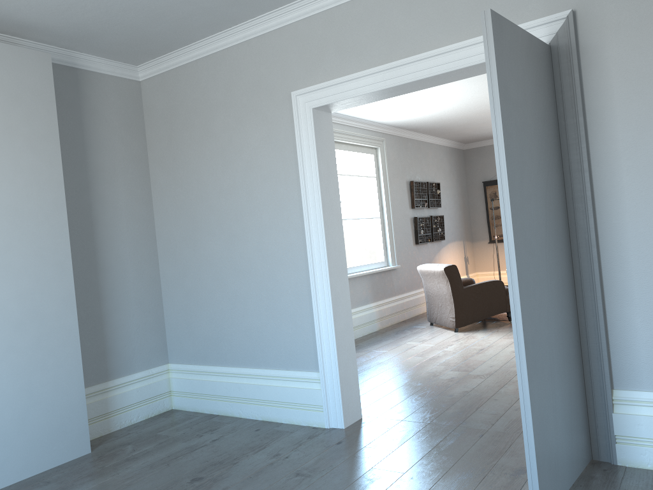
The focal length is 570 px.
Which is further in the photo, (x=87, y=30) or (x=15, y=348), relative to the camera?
(x=87, y=30)

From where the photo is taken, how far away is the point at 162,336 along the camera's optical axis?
14.9ft

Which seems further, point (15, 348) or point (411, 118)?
point (411, 118)

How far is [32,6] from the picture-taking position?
3280mm

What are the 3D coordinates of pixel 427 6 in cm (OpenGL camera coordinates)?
(57, 131, -317)

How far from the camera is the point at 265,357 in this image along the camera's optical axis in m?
4.00

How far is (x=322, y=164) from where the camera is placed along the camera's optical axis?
3676 mm

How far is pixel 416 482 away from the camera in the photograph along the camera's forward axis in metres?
2.74

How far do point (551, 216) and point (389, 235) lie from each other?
205 inches

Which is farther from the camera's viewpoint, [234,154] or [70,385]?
[234,154]

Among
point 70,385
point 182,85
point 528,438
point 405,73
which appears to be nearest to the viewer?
point 528,438

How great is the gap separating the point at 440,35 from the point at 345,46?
0.62m

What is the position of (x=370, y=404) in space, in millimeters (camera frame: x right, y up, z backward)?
(321, -1183, -4093)

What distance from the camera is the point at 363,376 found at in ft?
16.2

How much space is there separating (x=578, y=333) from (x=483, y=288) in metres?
3.91

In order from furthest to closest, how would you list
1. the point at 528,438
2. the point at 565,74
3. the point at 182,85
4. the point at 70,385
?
1. the point at 182,85
2. the point at 70,385
3. the point at 565,74
4. the point at 528,438

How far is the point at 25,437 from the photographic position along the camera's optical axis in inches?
131

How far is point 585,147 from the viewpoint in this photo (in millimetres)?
2715

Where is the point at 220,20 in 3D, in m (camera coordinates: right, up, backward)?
(-0.70, 1.47, -3.75)

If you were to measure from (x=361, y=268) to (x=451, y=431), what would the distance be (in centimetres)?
396

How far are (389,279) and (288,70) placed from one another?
4.49 metres

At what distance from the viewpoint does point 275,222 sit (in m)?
3.87

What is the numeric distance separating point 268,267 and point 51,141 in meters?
1.61
